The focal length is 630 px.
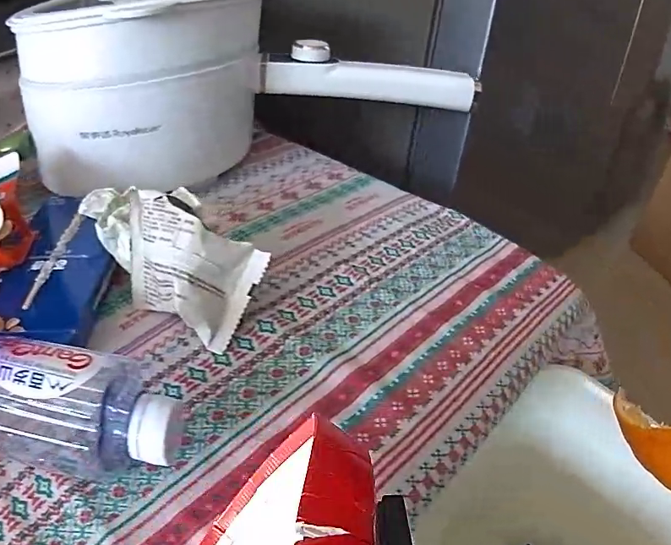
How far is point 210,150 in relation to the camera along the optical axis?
43.5cm

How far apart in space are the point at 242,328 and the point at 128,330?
73mm

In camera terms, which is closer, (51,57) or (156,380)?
(156,380)

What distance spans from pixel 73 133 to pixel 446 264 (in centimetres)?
31.3

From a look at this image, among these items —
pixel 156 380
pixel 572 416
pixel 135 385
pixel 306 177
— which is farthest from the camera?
pixel 306 177

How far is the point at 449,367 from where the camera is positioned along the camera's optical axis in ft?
0.99

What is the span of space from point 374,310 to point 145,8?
26.8 cm

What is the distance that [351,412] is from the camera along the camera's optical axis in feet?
0.89

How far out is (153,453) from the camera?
20.6 cm

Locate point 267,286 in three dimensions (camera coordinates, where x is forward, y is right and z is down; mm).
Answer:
(353, -46, 9)

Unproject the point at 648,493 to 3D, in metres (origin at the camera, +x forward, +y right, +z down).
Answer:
(0.351, 0.266, 0.174)

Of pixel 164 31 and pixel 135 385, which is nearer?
pixel 135 385

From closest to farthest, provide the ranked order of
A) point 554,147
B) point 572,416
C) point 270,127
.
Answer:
1. point 572,416
2. point 554,147
3. point 270,127

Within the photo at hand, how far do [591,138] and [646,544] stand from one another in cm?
65.7

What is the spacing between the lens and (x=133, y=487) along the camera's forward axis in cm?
22.4

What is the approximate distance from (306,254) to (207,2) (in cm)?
21.1

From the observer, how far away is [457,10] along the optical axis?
486 mm

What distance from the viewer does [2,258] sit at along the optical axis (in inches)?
11.58

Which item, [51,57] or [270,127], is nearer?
[51,57]

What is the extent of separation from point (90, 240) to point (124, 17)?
16.2cm

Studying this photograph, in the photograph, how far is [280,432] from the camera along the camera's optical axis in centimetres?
25.7

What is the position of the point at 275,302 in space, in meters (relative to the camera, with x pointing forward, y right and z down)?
(0.340, -0.039, 0.019)

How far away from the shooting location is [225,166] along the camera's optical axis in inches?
18.18
